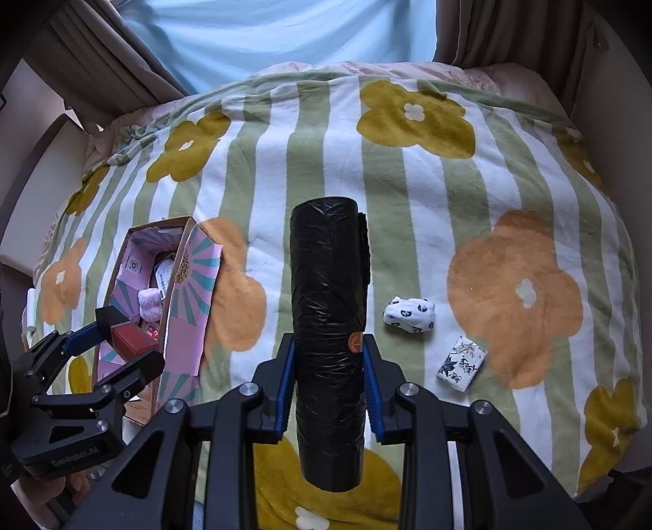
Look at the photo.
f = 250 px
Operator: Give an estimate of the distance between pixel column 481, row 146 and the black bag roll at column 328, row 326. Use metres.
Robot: 0.455 metres
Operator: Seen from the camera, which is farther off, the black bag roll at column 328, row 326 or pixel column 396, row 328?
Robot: pixel column 396, row 328
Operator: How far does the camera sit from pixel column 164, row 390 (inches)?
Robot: 9.8 inches
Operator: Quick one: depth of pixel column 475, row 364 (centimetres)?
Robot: 26.2 centimetres
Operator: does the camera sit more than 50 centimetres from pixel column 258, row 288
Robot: no
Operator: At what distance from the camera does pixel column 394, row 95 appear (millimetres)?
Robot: 416 millimetres
